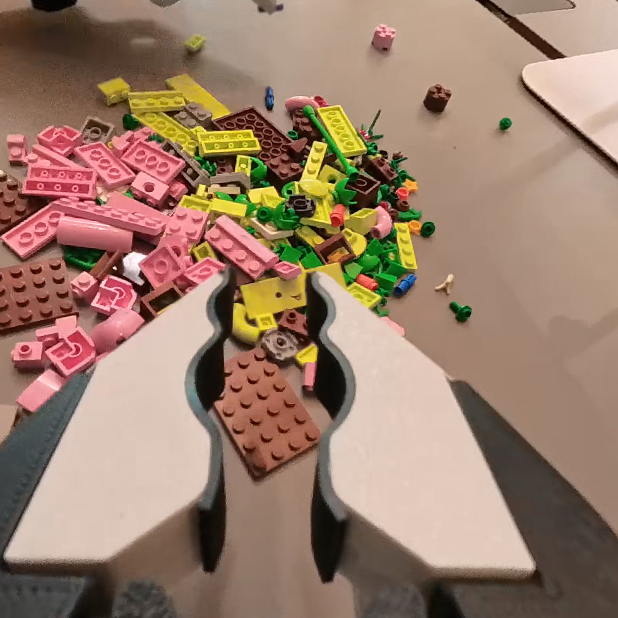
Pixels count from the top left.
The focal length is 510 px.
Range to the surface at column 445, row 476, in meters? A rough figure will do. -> 0.08 meters.
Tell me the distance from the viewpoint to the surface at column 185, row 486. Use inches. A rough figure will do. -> 3 inches.
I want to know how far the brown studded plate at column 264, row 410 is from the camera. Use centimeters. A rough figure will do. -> 20 centimeters.
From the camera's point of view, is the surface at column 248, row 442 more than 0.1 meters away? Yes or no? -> Yes.
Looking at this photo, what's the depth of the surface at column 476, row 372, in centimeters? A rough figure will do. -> 24 centimeters.
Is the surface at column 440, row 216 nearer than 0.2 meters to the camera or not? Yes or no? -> No.
